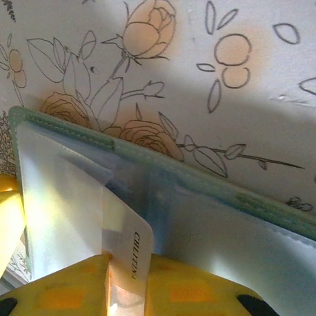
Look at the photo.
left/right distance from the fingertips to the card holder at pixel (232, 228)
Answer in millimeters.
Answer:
right: 30
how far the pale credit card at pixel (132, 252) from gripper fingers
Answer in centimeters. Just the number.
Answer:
1.1
